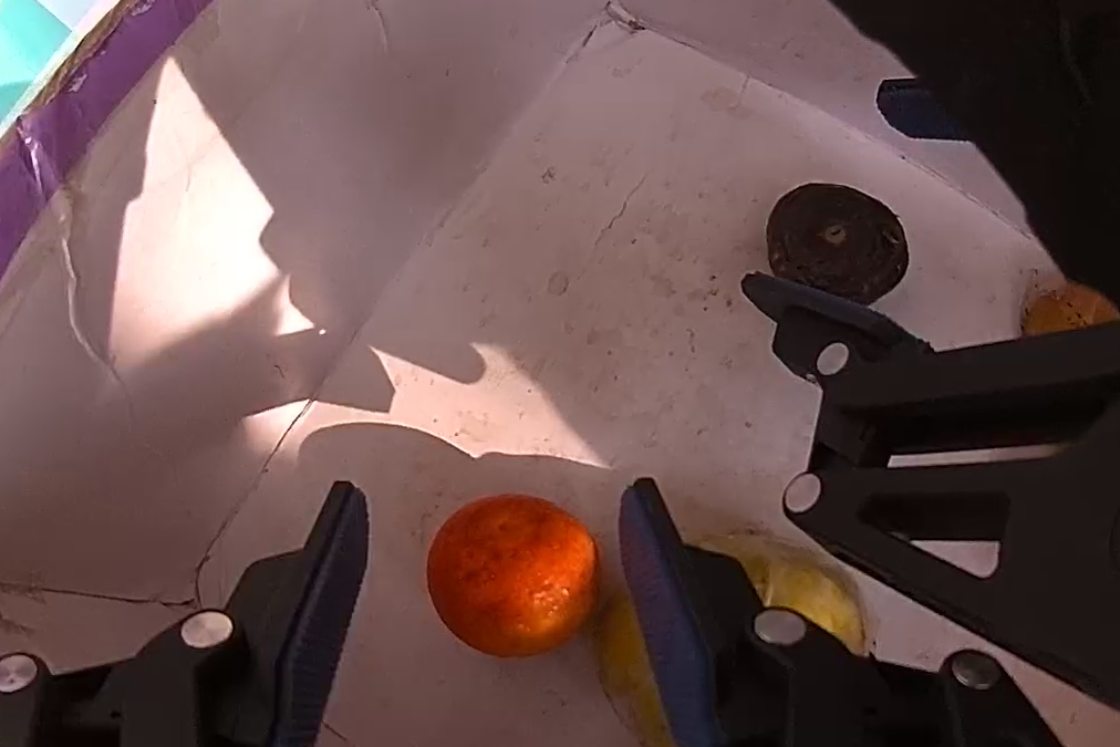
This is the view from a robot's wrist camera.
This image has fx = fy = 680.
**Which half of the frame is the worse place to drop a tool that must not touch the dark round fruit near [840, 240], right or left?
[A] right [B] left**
A

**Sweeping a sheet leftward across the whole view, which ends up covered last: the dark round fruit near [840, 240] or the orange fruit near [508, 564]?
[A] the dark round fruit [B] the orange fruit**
B

